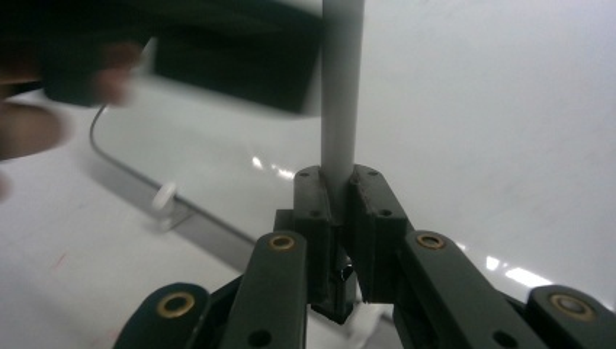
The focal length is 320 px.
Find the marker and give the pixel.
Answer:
(342, 87)

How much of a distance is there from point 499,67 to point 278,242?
0.217 metres

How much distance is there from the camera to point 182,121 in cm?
26.6

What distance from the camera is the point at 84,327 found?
0.619ft

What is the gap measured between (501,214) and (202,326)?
18.8cm

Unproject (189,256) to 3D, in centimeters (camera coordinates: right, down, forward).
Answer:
(-9.0, 6.3, 23.9)

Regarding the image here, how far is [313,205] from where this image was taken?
3.19 inches

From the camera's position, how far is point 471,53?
0.222m

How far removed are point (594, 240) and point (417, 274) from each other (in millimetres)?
173

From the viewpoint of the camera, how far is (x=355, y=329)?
0.180 metres

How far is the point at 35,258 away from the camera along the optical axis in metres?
0.222

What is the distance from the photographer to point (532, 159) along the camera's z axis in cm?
19.1

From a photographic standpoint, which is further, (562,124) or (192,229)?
(192,229)

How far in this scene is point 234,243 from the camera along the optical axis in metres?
0.255

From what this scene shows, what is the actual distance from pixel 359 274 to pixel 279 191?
5.71 inches

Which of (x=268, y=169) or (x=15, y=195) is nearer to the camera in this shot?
(x=268, y=169)

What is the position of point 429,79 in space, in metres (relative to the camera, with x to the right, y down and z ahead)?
(0.087, -0.067, 0.224)

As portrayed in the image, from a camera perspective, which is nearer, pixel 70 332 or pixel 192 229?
pixel 70 332
